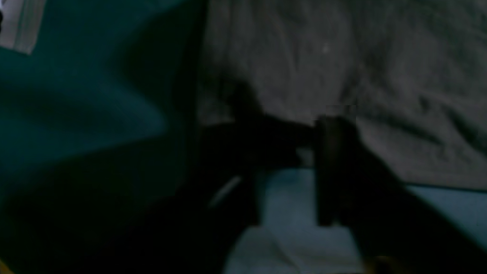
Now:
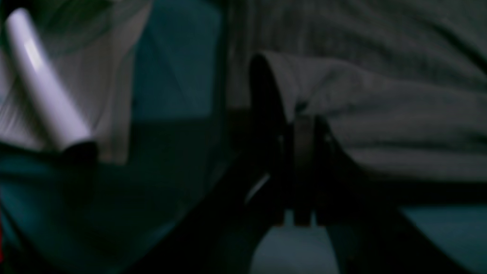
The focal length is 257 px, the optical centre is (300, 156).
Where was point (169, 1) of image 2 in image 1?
out of view
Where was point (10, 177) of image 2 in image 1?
out of view
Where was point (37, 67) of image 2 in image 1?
out of view
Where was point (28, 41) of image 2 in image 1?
out of view
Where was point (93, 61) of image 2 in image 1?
out of view
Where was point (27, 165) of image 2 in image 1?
out of view
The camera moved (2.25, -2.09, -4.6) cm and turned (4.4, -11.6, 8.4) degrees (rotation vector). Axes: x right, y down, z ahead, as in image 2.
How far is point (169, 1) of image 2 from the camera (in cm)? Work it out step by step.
In image 1: out of view, so can't triangulate
Depth ≈ 17.5 cm
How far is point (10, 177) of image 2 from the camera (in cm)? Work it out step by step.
In image 1: out of view, so can't triangulate
Depth ≈ 15.5 cm
